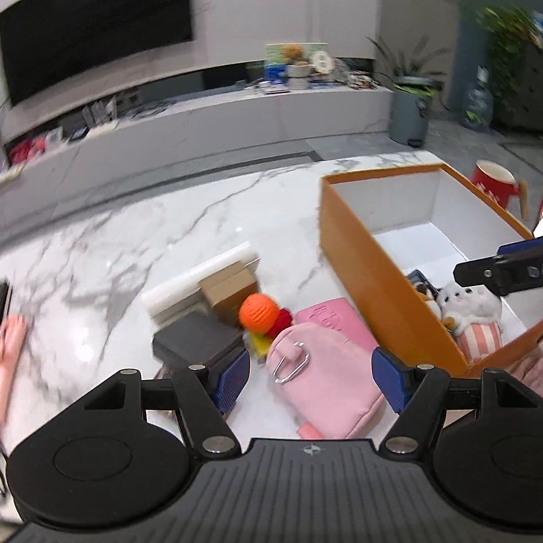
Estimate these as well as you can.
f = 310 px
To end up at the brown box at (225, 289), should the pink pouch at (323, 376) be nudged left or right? left
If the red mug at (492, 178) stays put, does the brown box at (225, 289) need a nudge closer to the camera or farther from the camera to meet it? farther
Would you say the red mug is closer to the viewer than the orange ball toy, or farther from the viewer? farther
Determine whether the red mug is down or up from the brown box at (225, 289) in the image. up
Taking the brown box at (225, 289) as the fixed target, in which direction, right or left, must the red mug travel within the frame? left
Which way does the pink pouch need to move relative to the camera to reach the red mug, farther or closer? farther
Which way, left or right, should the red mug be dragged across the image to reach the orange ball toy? left
